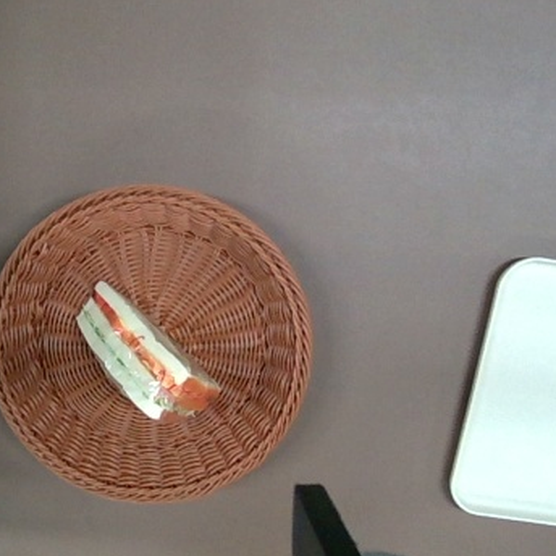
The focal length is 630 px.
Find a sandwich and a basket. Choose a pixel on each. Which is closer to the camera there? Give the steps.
Sandwich: at (141, 353), depth ≈ 51.7 cm
Basket: at (50, 379), depth ≈ 60.8 cm
Comparison: 51.7 < 60.8
Answer: sandwich
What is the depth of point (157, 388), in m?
0.493
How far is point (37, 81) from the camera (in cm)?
57.2
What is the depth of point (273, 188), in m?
0.585
